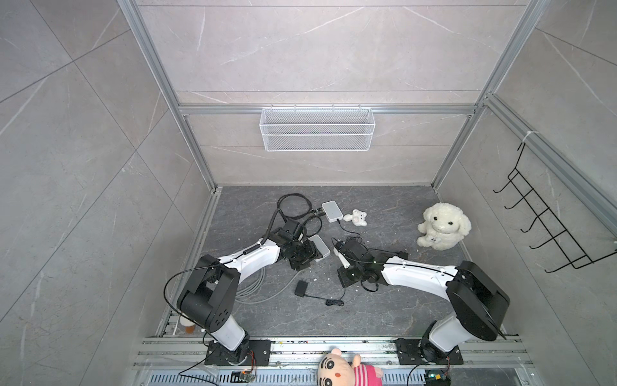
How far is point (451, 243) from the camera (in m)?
0.96
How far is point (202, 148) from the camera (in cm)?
110.5
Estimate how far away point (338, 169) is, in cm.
120.8
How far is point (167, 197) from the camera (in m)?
0.90
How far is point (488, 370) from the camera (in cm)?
72.3
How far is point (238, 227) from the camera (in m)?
1.07
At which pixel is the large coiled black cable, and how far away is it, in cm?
(286, 195), 117.3 cm
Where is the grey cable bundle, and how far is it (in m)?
(263, 272), 0.913 m
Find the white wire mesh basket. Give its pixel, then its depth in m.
(335, 132), 0.962 m
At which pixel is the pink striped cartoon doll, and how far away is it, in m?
(337, 367), 0.659 m
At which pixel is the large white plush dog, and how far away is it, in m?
(443, 227), 0.869 m
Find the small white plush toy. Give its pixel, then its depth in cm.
(357, 217), 105.2 cm
